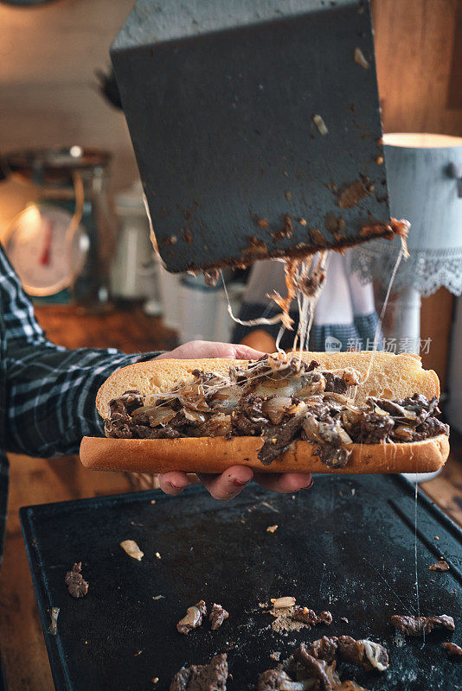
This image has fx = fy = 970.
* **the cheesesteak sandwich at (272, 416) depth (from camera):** 69.1 centimeters
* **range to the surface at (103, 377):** 79.7 centimeters
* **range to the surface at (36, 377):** 83.6 centimeters
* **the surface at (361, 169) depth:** 52.7 centimeters
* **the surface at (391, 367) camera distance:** 75.4 centimeters
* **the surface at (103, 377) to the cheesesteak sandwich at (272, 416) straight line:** 17.4 centimeters
